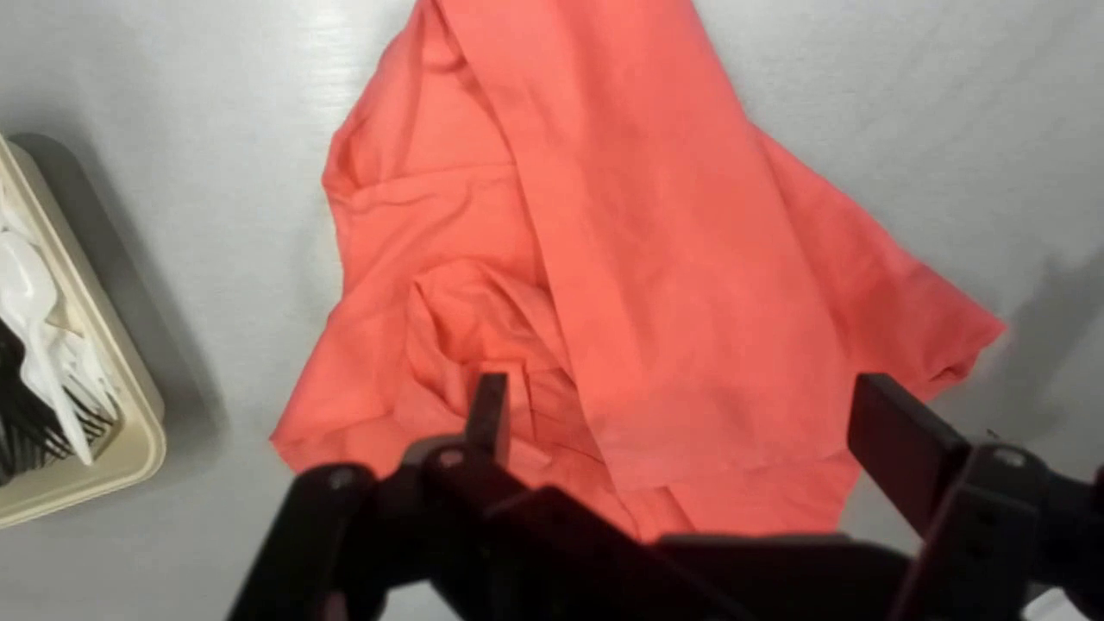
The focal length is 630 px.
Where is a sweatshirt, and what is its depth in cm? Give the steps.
Position in the image: (673, 285)
Opposite edges: (329, 205), (1000, 333)
Size in the image = √((1000 − 329)² + (333 − 205)²) = 683 px
True size ≈ 38.5 cm
Distance from the camera = focal length × true size / size in the image = 630 × 38.5 / 683 = 35.5 cm
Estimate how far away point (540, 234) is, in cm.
35.4
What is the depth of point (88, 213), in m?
0.37
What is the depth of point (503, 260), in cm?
36.6
